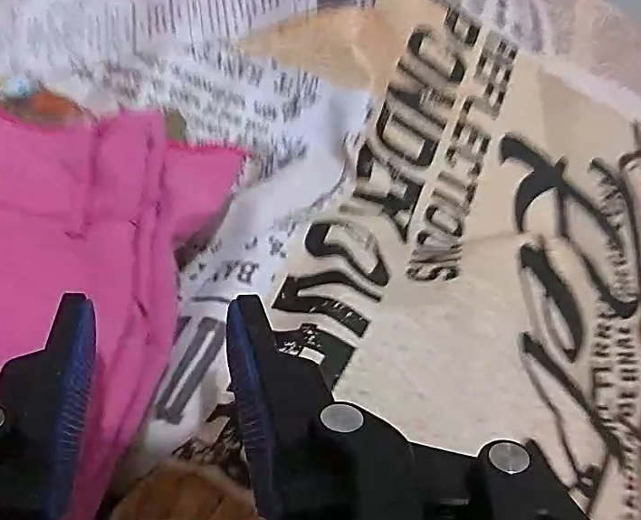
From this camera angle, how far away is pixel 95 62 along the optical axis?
294 mm

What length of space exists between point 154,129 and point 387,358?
12.5 centimetres

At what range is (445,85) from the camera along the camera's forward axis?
0.33 meters

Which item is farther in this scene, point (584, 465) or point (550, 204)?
point (550, 204)

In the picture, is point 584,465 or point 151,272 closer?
point 151,272

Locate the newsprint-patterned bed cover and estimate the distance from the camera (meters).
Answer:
(490, 138), 0.328 meters

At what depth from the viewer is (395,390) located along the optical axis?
7.45 inches

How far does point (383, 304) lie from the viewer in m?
0.20

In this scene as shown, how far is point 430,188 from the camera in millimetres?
300

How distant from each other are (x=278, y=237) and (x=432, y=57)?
175 mm

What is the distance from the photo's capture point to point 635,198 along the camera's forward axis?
32.3cm

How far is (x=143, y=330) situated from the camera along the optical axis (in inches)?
7.01

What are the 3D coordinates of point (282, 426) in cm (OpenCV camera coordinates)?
(-0.5, 2.6, 8.7)

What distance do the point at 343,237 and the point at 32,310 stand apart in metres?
0.12

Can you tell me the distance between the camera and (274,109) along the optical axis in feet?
1.00

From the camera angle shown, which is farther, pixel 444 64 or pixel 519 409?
pixel 444 64

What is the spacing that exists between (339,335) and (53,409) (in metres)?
0.12

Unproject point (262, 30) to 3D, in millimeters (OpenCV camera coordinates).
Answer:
(-30, -134, 308)
